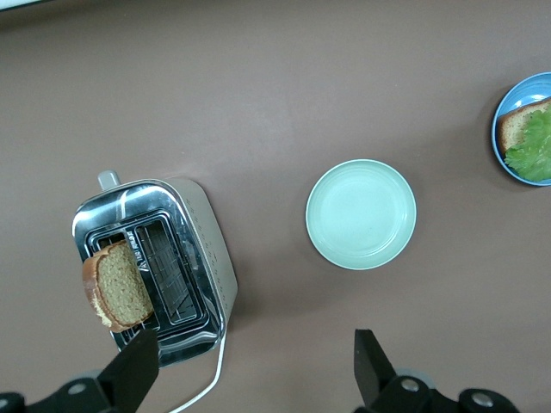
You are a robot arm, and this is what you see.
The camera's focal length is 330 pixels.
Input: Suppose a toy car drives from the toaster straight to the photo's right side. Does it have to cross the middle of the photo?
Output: yes
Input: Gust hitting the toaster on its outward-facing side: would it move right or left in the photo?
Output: right
